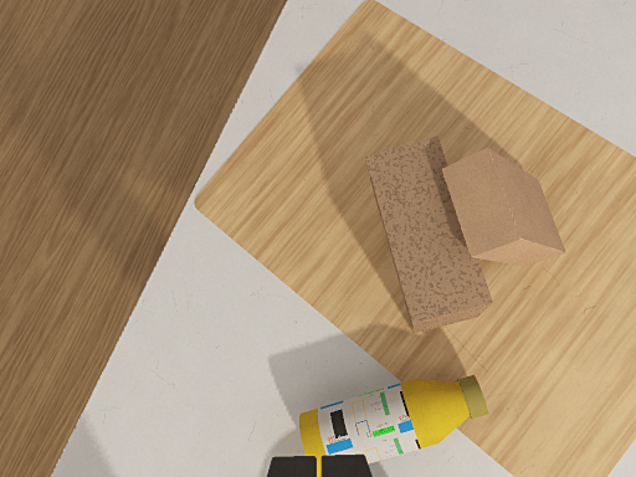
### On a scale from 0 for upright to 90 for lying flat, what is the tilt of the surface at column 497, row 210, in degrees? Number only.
63

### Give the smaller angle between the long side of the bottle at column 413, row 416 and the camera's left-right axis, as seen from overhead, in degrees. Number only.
16

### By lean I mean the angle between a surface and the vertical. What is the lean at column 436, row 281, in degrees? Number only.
90

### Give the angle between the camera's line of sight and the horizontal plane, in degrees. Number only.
73

